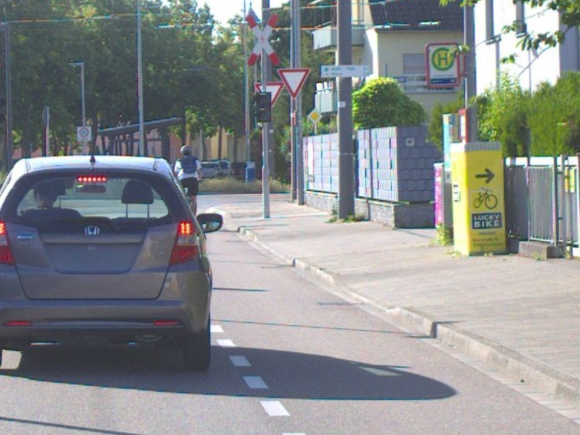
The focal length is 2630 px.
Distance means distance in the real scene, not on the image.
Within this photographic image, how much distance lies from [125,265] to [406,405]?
7.43 ft

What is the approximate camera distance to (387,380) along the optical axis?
1811cm

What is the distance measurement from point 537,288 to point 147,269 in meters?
11.2

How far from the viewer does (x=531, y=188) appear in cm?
3611

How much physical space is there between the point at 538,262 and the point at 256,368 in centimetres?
1401

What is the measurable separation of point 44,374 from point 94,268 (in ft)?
3.88

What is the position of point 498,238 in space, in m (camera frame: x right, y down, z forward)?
(2.78, 0.28, 35.39)

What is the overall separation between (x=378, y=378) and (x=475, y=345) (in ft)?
10.9

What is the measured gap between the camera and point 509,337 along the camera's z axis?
68.3 ft

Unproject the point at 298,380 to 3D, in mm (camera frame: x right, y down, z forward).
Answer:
(60, 1107, 18077)

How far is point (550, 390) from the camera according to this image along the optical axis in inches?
686

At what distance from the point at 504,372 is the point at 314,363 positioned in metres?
1.51

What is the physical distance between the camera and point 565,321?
2245 centimetres

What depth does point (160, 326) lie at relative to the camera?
17.5 meters

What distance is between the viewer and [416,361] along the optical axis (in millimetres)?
19905

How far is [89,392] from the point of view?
17.0m

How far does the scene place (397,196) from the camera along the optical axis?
179ft

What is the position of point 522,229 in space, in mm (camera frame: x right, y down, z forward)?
(3113, 157, 35434)
